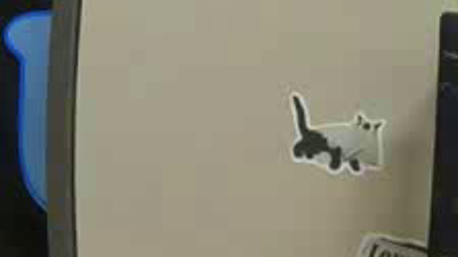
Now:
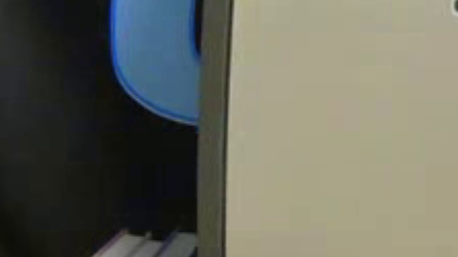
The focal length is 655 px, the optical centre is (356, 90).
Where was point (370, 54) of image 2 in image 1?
[212, 194]
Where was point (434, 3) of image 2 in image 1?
[274, 146]
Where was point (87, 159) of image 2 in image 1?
out of view
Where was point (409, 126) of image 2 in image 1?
out of view
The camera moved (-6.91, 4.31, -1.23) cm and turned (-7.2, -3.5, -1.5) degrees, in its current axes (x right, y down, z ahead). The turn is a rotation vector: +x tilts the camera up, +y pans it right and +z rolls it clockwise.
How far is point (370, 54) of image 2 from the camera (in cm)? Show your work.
Same point in image 1: (212, 194)
Lens distortion: too large to triangulate
Depth by eye ~ 38.5 cm
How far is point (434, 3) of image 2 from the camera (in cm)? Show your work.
Same point in image 1: (274, 146)
Lens distortion: too large to triangulate
Depth by eye ~ 37.7 cm
